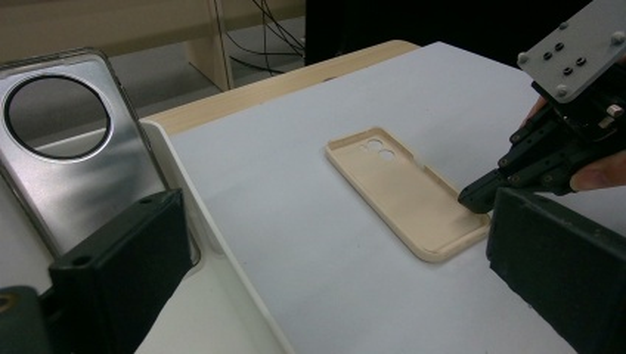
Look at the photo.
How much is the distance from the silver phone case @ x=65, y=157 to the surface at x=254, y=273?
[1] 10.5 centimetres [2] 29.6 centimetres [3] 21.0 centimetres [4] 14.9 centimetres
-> 4
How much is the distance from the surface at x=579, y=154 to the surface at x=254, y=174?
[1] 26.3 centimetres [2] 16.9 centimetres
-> 1
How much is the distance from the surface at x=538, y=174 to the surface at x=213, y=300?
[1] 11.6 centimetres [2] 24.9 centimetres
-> 2
